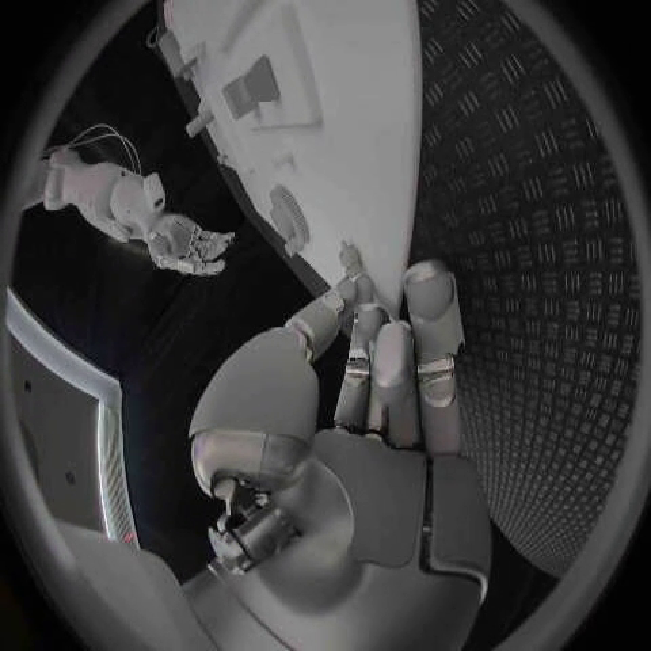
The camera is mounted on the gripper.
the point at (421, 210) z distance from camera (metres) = 0.076
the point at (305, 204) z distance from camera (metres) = 0.154
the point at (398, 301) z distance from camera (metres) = 0.134
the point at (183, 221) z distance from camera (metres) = 0.288
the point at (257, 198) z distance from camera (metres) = 0.292
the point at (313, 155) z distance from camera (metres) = 0.101
